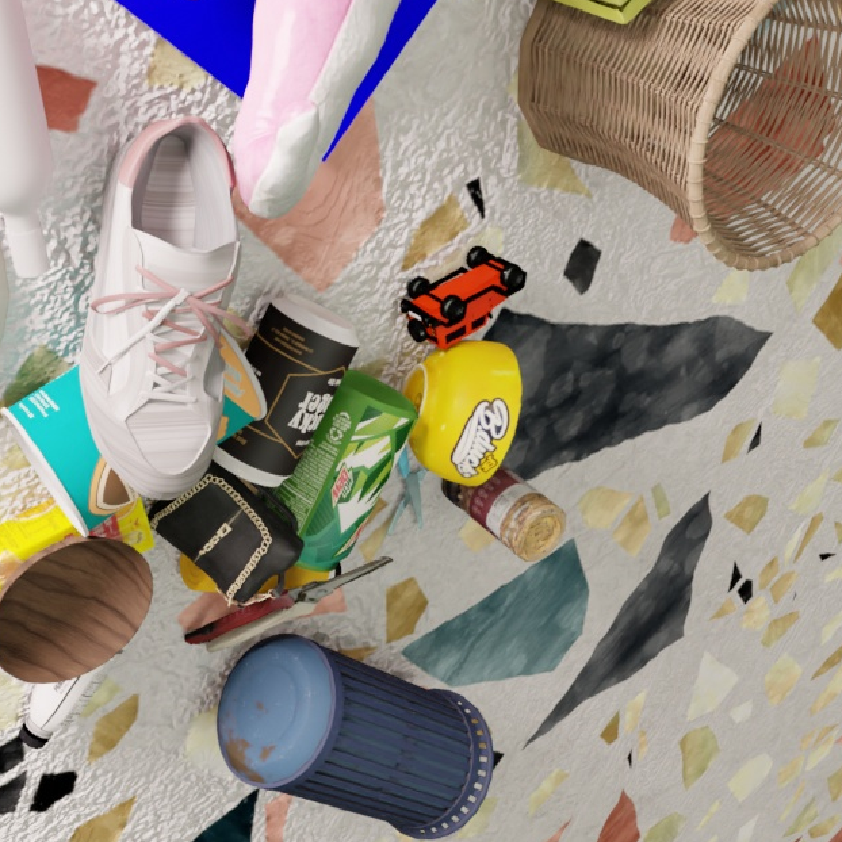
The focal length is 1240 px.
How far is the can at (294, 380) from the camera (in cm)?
90.5
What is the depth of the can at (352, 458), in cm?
96.4
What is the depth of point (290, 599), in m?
0.97
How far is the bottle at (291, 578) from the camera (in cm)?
100.5
